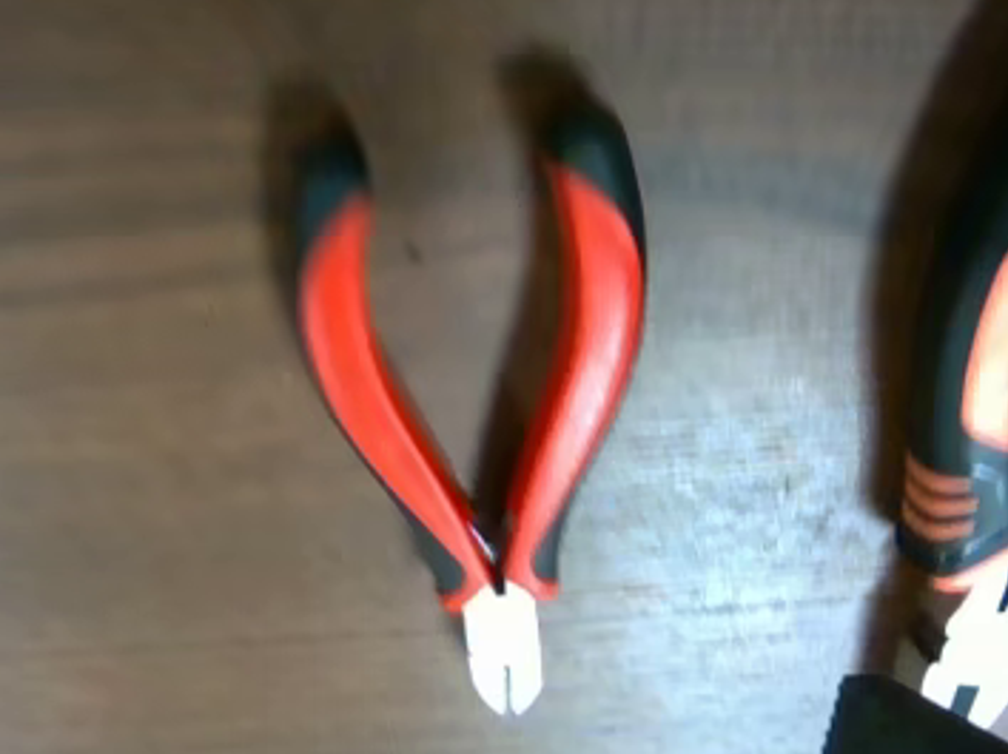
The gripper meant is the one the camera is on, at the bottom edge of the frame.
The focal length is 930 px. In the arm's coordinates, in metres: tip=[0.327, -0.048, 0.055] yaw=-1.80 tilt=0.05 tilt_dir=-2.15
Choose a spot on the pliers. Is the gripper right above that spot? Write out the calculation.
Pliers: pixel (485, 544)
Spot straight below the gripper: (364, 456)
Gap right in the picture ≈ 0.020 m
Gap up in the picture ≈ -0.021 m
Picture right, in the arm's axes = (cos(yaw), sin(yaw)) = (cos(-1.80), sin(-1.80)) = (-0.227, -0.974)
Picture up, in the arm's axes = (-sin(yaw), cos(yaw)) = (0.974, -0.227)
Move = gap right × picture right + gap up × picture up = 0.020 × (-0.227, -0.974) + (-0.021) × (0.974, -0.227) = (-0.025, -0.015) m
New position = tip + move = (0.327, -0.048) + (-0.025, -0.015) = (0.302, -0.063) m
Length of the move = √((-0.025)² + (-0.015)²) = 0.029 m
Lined up (within 0.02 m)? 0.029 ≥ 0.02, so no
